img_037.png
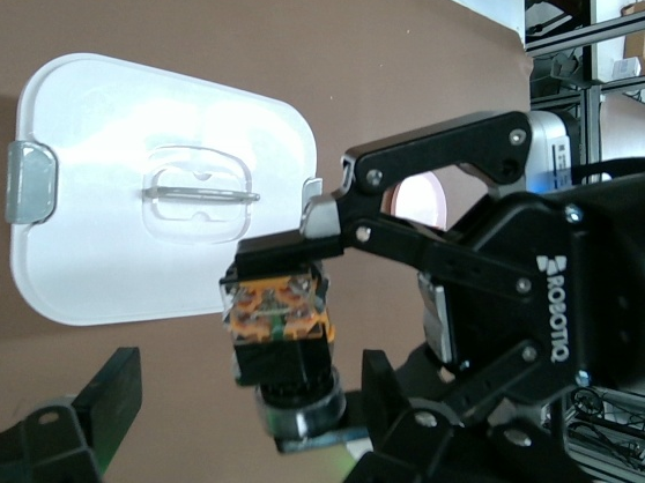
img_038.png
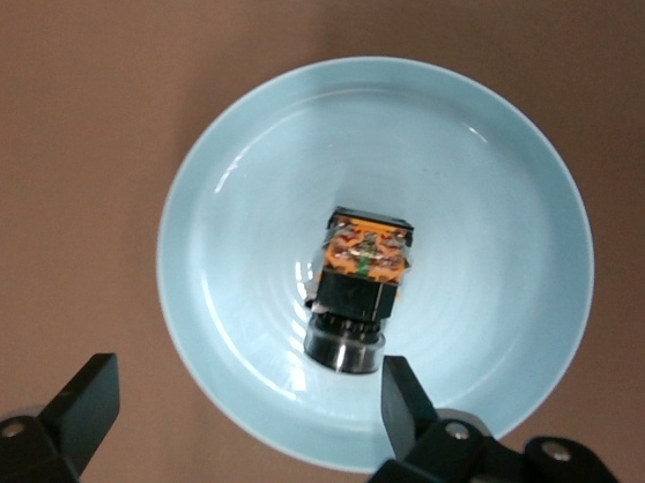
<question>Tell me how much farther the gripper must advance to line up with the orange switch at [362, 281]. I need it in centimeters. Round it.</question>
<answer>2 centimetres</answer>
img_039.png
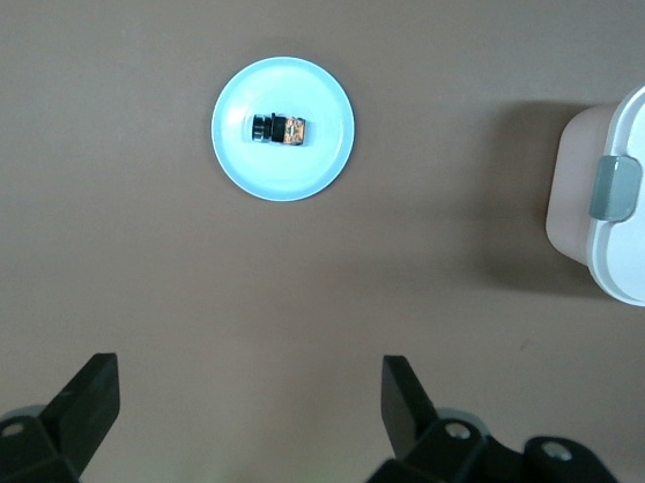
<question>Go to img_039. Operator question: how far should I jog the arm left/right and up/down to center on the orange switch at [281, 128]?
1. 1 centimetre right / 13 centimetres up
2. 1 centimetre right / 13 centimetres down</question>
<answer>1</answer>
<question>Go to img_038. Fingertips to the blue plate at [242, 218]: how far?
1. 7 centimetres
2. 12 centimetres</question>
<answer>1</answer>
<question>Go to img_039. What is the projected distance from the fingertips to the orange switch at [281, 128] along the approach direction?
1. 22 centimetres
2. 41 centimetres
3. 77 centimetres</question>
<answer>2</answer>
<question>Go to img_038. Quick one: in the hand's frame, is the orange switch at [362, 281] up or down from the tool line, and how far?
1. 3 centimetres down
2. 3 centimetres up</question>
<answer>2</answer>
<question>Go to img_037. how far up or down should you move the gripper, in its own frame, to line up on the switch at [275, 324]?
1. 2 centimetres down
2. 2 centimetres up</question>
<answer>2</answer>
